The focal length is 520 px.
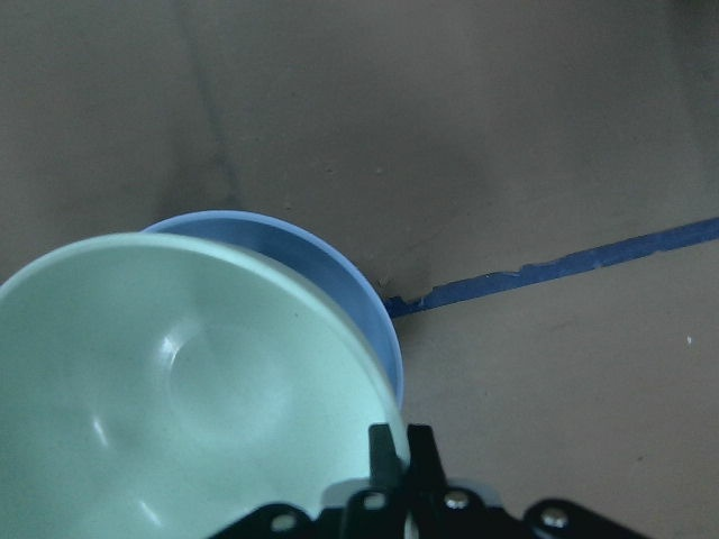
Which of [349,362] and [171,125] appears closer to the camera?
[349,362]

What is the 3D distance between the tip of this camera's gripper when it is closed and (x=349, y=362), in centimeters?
3.4

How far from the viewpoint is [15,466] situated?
0.527 feet

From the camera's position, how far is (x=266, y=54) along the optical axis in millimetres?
230

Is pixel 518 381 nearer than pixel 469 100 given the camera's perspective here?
No

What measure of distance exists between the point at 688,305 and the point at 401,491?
19.1 centimetres

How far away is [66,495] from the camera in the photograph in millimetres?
171

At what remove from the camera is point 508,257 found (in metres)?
0.243

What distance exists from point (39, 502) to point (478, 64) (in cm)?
23.2

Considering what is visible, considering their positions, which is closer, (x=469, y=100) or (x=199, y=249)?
(x=199, y=249)

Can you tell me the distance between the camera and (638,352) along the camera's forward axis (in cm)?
25.0

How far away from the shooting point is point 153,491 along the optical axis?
0.609 feet

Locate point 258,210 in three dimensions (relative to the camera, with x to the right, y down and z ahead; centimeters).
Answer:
(-5.1, -2.6, 24.5)

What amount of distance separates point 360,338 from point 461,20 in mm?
149

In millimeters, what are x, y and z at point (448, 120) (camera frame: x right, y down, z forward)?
(37, -65, 232)

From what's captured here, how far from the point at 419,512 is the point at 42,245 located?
232 millimetres

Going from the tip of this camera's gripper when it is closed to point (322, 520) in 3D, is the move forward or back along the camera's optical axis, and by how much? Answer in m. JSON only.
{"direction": "back", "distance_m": 0.047}

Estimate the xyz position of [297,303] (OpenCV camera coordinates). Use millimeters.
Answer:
(-22, 12, 167)

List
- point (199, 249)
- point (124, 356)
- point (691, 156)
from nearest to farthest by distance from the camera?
point (199, 249) → point (124, 356) → point (691, 156)

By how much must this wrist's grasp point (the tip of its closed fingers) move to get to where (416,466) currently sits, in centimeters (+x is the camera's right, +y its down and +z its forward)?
(0.2, -0.9, -2.7)

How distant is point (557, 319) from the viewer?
24.8cm

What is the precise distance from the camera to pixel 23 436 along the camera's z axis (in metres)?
0.163

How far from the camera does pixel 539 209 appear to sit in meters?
0.238

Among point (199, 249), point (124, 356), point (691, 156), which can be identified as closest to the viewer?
point (199, 249)

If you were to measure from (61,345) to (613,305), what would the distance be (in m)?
0.229

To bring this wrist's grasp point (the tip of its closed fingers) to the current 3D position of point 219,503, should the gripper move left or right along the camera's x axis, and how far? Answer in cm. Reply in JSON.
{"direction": "left", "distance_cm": 6.5}

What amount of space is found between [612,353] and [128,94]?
25.8 cm
